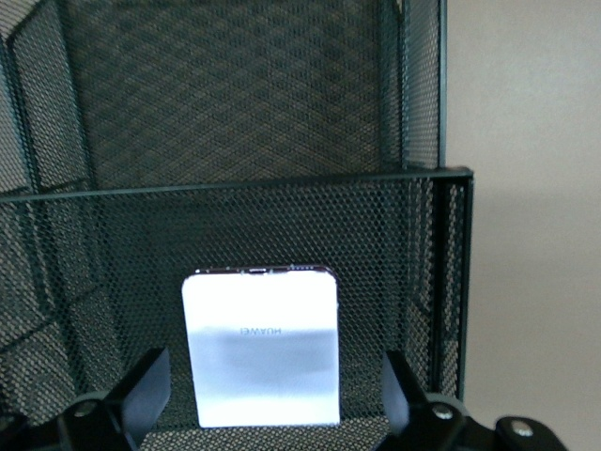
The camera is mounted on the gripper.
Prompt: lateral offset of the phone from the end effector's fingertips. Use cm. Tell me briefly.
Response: From here, 0.9 cm to the left.

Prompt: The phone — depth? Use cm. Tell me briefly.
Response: Maybe 17.9 cm.

